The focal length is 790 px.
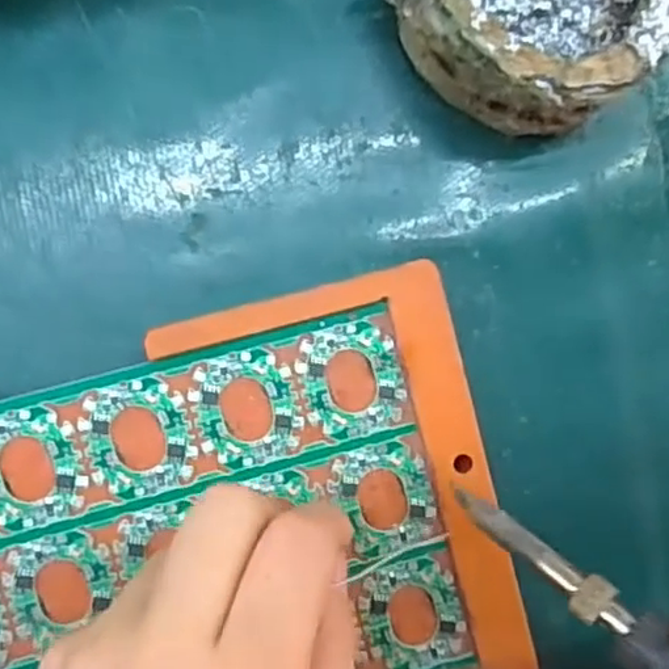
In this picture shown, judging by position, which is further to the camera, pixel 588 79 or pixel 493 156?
pixel 493 156

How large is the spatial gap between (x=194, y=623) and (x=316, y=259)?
13.3 centimetres

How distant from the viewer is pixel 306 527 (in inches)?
7.04

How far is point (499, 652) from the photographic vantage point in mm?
247

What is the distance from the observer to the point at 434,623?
9.81 inches

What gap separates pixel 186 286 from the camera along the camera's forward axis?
0.254 metres

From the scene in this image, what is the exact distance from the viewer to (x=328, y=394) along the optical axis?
0.248 metres

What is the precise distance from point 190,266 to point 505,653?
16.1 cm

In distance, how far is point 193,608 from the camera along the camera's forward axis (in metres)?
0.167

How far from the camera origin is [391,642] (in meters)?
0.246

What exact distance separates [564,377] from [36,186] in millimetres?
184

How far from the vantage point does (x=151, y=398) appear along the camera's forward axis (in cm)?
24.1

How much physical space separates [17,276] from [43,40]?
0.242 feet

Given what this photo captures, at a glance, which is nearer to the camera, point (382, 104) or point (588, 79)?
point (588, 79)

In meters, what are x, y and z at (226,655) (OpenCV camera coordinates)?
(-0.023, 0.068, 0.160)

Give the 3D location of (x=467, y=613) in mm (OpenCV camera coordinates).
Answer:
(43, 91, 249)

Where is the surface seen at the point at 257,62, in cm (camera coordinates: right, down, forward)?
(-2.5, -8.6, 26.2)

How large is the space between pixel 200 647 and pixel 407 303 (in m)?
0.127

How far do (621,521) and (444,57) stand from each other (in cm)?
16.5

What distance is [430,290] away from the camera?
0.821ft
